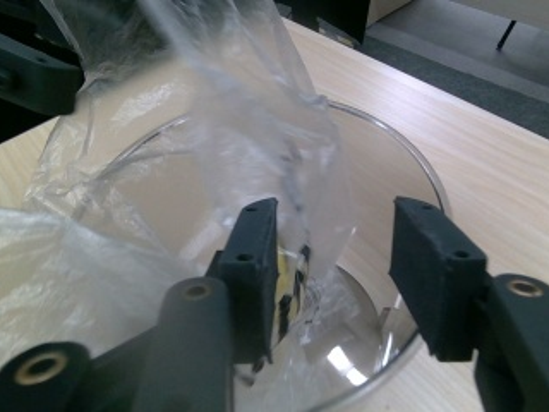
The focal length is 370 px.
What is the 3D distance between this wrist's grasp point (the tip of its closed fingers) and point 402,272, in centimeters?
2.6

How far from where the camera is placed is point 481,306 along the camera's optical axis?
0.225 ft

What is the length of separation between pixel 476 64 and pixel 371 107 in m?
1.43

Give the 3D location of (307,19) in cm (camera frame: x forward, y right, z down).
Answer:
(161.6, 14.8, -81.4)

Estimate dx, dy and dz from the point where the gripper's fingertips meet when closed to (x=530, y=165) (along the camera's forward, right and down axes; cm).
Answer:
(24.4, 24.1, -4.7)

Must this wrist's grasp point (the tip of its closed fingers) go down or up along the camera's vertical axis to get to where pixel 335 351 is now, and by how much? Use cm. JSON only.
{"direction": "down", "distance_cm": 9.9}

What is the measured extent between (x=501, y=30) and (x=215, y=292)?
7.031 feet

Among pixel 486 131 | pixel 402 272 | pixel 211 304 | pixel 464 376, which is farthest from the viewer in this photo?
pixel 486 131

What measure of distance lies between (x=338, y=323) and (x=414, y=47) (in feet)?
5.68

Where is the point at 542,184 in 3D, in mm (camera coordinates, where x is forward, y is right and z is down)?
(340, 260, -21)

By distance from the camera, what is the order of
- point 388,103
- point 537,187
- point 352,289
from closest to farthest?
point 352,289 < point 537,187 < point 388,103

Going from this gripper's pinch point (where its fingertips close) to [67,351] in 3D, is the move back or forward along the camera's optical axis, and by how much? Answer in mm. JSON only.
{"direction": "back", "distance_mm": 54}

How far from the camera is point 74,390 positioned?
51 millimetres

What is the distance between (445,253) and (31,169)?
48.6cm

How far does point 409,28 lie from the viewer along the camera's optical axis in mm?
1788

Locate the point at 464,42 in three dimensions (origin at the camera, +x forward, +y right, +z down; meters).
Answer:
(1.661, 0.882, -0.763)

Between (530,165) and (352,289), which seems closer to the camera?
(352,289)

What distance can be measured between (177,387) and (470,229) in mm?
332

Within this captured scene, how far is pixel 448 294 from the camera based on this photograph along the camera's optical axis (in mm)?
71

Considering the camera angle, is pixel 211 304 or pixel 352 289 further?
pixel 352 289

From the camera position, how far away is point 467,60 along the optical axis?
157.4 cm

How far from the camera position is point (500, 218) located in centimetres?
32.3

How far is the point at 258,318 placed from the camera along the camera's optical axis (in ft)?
0.24

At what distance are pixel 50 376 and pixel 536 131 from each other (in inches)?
62.62

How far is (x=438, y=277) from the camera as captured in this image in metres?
0.07

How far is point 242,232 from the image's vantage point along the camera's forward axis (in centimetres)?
8.6

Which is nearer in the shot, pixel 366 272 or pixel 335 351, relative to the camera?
pixel 335 351
